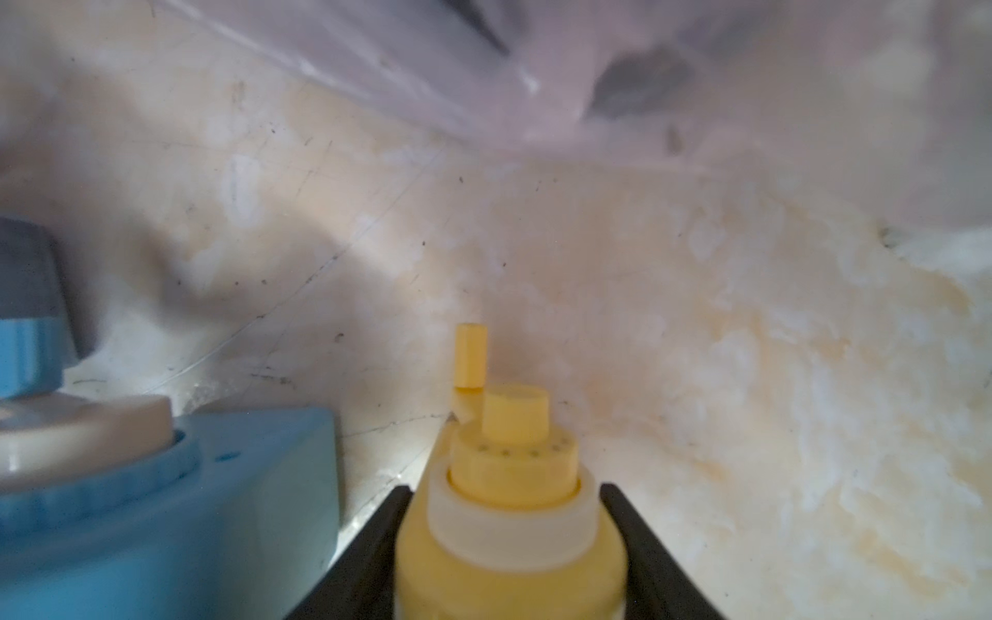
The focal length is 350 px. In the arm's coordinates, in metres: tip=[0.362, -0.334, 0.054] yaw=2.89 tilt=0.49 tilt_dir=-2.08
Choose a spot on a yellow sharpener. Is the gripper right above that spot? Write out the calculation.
Yellow sharpener: pixel (510, 536)
Where the gripper would land: (501, 503)
Gap right in the image ≈ -0.003 m
Gap up in the image ≈ 0.011 m (measured parallel to the ground, though from here the point appears below the landing spot)
Image right, in the arm's axes = (cos(yaw), sin(yaw)) = (cos(2.89), sin(2.89)) = (-0.969, 0.249)
Image up, in the arm's axes = (-sin(yaw), cos(yaw)) = (-0.249, -0.969)
Move = gap right · image right + gap up · image up = -0.003 · (-0.969, 0.249) + 0.011 · (-0.249, -0.969) = (0.000, -0.011) m
New position = tip + move = (0.362, -0.334) + (0.000, -0.011) = (0.362, -0.345) m
Length of the move = √(0.000² + (-0.011)²) = 0.011 m
Lined up (within 0.02 m)? 0.011 < 0.02, so yes
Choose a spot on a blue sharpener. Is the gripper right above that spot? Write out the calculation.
Blue sharpener: pixel (161, 510)
Where the gripper would land: (501, 503)
Gap right in the image ≈ -0.066 m
Gap up in the image ≈ 0.016 m (measured parallel to the ground, though from here the point appears below the landing spot)
Image right, in the arm's axes = (cos(yaw), sin(yaw)) = (cos(2.89), sin(2.89)) = (-0.969, 0.249)
Image up, in the arm's axes = (-sin(yaw), cos(yaw)) = (-0.249, -0.969)
Move = gap right · image right + gap up · image up = -0.066 · (-0.969, 0.249) + 0.016 · (-0.249, -0.969) = (0.060, -0.032) m
New position = tip + move = (0.362, -0.334) + (0.060, -0.032) = (0.422, -0.366) m
Length of the move = √(0.060² + (-0.032)²) = 0.068 m
Lined up (within 0.02 m)? 0.068 ≥ 0.02, so no
